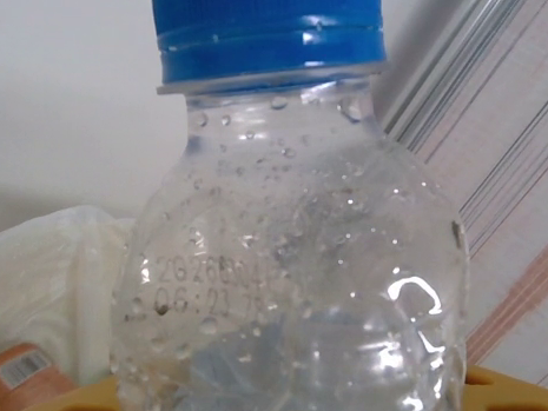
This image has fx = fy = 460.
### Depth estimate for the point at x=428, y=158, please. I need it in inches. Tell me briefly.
Close to 23.2 inches.

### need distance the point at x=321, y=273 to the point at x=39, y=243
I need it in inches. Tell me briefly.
Just about 9.5 inches.

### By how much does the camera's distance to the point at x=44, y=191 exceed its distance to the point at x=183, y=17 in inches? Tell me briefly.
14.4 inches farther.

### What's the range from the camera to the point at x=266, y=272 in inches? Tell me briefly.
Approximately 2.4 inches.

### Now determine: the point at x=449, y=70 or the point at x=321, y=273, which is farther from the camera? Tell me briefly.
The point at x=449, y=70, I'd say.

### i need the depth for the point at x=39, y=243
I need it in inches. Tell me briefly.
Close to 10.3 inches.

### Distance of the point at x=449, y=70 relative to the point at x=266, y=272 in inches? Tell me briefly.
approx 23.1 inches

